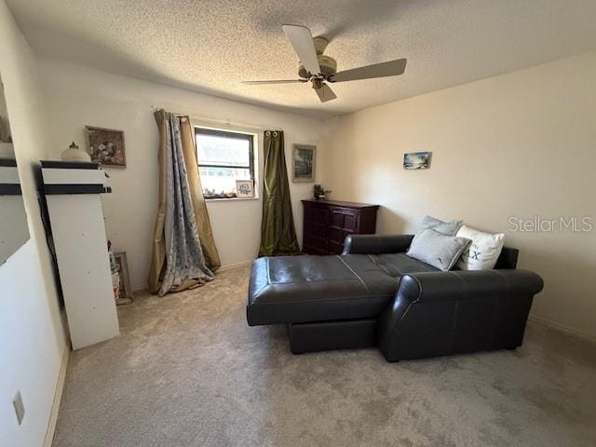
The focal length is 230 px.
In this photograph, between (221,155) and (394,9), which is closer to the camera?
(394,9)

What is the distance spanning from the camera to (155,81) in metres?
2.49

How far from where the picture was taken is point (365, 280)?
1810 millimetres

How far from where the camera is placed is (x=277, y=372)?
1.54 metres

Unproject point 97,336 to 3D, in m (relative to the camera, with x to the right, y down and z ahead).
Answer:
(-1.53, 0.86, 1.78)

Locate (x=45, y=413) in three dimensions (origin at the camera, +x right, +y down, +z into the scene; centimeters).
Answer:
(-122, 92, 113)

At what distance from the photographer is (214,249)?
120 inches

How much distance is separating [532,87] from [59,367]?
13.5 feet

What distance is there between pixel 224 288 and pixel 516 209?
3.08 metres

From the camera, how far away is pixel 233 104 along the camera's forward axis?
3.04 metres

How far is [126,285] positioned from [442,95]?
398 centimetres

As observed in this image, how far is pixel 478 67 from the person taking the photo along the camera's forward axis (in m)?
2.06

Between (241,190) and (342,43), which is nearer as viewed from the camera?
(342,43)

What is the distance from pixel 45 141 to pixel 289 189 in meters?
2.63

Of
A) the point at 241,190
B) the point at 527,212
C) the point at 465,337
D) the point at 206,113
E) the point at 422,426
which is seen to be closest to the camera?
the point at 422,426

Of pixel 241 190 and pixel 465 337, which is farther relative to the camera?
pixel 241 190

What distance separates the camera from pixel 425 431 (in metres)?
1.17

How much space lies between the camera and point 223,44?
1765 millimetres

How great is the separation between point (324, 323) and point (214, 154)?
2.59 meters

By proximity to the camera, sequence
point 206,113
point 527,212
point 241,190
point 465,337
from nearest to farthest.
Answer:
point 465,337 → point 527,212 → point 206,113 → point 241,190

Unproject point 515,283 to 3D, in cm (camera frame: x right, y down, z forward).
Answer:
(145, 40, 156)

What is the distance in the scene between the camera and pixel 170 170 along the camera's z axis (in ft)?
8.41

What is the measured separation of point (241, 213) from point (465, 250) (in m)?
2.67
